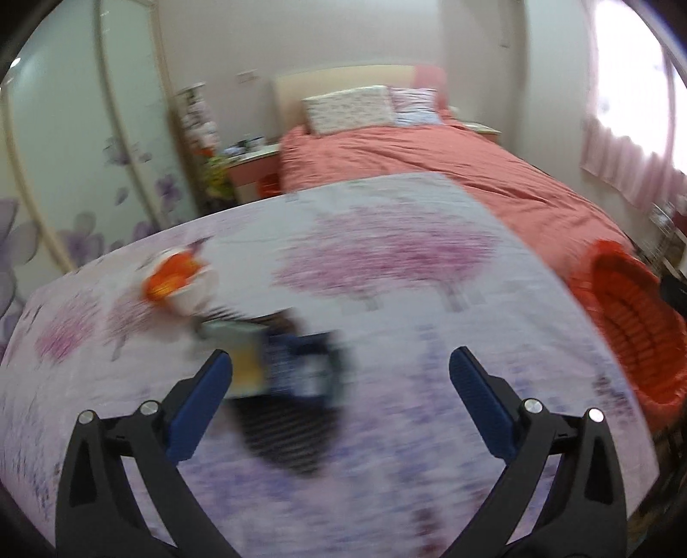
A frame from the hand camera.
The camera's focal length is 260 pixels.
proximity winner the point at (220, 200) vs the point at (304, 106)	The point at (304, 106).
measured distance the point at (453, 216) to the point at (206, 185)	2.15 m.
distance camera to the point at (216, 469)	0.13 m.
